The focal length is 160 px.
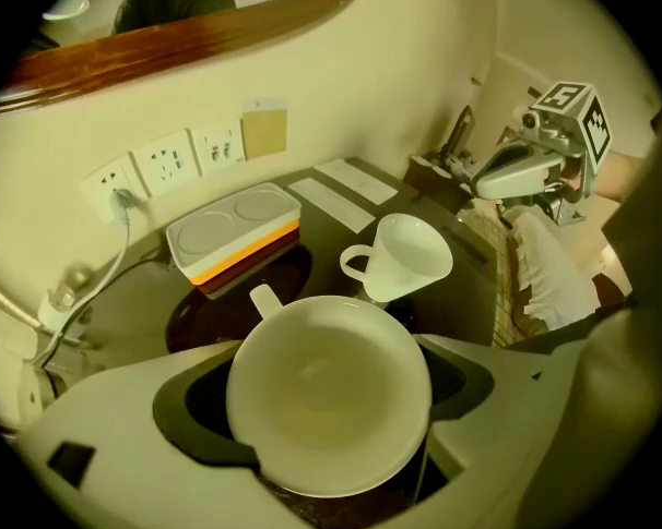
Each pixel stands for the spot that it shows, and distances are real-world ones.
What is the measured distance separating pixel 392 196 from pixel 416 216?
0.08 metres

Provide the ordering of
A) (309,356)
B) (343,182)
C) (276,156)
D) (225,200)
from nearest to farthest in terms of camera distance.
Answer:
1. (309,356)
2. (225,200)
3. (276,156)
4. (343,182)

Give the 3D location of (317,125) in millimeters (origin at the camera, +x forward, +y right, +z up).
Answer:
(336, -34, 347)

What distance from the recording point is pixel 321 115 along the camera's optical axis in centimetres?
31.9

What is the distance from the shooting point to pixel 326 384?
0.09 metres

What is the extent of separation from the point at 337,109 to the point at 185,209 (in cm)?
43.4

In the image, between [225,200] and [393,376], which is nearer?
[393,376]

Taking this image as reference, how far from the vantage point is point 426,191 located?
0.98 metres

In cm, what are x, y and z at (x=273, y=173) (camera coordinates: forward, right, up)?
(35.3, -13.8, 21.8)

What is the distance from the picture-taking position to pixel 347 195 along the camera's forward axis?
35.2 centimetres

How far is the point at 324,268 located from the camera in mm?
236

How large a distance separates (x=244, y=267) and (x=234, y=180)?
0.21m

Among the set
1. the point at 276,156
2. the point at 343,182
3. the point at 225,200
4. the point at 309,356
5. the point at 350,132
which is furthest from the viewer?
the point at 350,132

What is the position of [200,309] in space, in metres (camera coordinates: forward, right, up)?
(0.170, -0.161, -0.057)

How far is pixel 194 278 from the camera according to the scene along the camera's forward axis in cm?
16.8

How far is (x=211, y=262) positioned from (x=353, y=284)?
0.612ft

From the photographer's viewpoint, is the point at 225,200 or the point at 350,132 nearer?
the point at 225,200

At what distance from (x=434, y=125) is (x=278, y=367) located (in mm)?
1549

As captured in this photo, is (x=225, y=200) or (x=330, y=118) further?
(x=330, y=118)

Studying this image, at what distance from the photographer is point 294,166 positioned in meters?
0.38

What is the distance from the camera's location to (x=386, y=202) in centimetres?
36.7

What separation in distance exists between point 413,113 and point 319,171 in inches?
27.14

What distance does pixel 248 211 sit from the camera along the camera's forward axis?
0.720 ft
